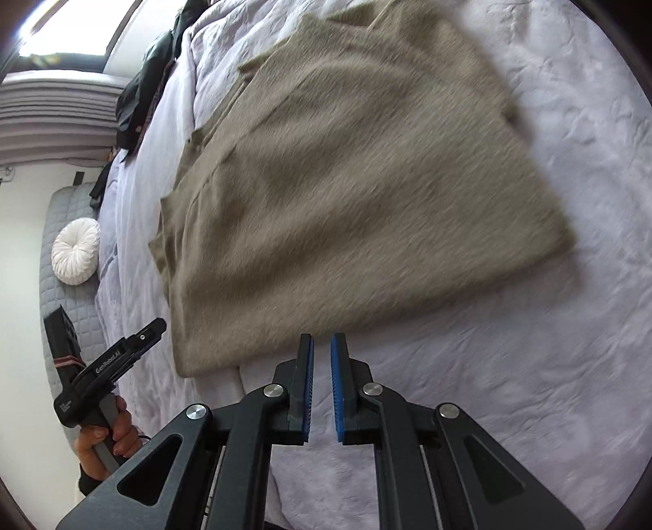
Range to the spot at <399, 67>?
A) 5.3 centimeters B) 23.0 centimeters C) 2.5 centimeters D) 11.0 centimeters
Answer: D
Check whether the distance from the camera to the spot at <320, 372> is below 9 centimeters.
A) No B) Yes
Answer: A
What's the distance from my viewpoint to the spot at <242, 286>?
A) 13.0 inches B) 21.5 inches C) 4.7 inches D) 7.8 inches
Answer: D
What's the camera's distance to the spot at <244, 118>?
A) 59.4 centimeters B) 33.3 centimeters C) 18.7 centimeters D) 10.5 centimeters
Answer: C
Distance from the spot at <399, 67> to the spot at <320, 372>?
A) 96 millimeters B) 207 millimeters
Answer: B
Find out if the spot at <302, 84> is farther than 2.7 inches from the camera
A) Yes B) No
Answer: A
